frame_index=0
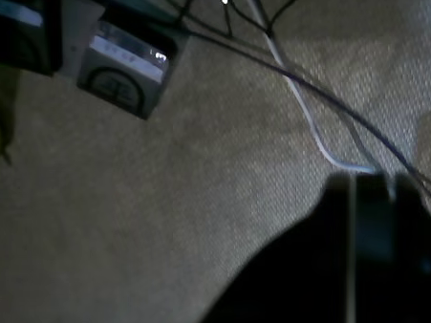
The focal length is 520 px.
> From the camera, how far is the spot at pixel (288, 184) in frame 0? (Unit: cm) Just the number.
71.0
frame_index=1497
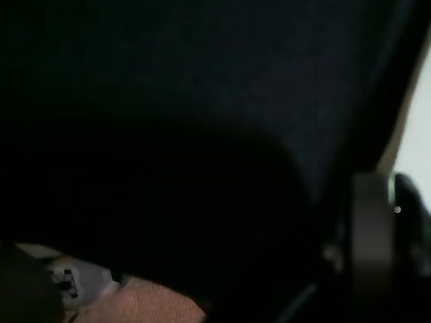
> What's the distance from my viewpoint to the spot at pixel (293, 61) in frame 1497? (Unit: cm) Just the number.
13.2
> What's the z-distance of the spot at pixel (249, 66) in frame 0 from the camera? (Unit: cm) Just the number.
65.4
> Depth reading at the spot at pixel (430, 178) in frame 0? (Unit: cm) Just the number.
65.4
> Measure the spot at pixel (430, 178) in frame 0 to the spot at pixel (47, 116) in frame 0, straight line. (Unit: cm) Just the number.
50.2
